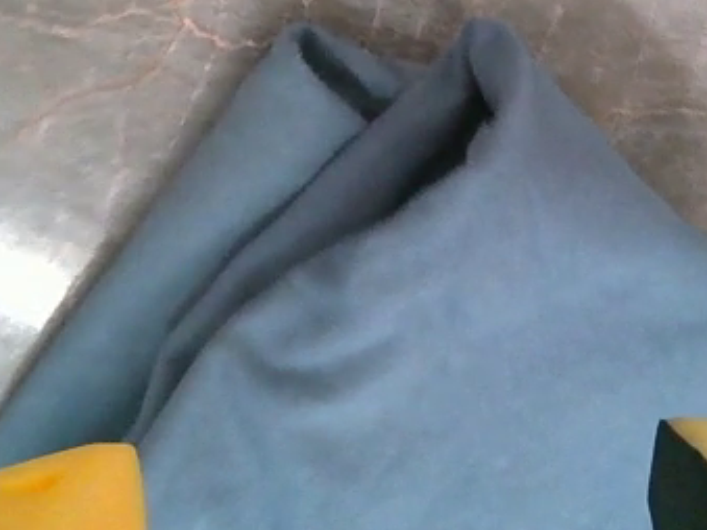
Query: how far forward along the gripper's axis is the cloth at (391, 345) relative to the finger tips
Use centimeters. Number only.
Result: 6.5
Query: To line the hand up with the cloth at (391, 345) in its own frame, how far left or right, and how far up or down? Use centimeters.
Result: 0.1 left and 3.5 down
